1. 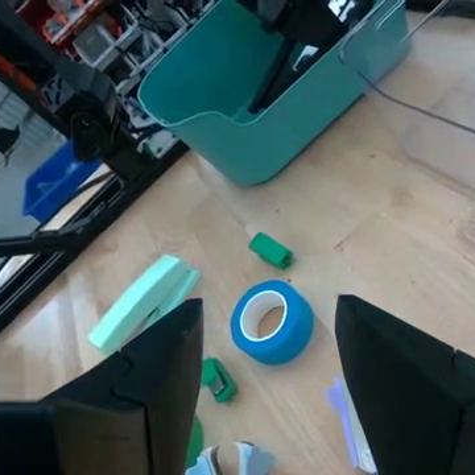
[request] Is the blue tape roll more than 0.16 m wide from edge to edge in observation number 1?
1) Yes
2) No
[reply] 2) No
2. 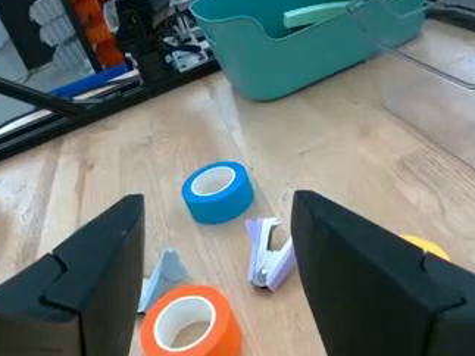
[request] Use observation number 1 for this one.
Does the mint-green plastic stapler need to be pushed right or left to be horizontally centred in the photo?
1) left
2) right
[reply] 2) right
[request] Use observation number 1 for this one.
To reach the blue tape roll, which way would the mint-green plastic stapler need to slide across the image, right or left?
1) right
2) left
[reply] 1) right
